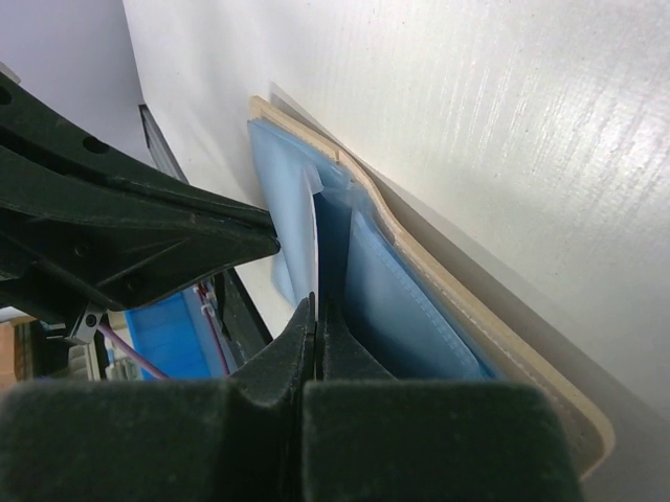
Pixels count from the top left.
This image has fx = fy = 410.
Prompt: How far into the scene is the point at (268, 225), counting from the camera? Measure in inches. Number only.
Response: 7.2

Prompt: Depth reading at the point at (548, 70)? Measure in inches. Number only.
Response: 2.6

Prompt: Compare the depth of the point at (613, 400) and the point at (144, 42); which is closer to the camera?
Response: point at (613, 400)

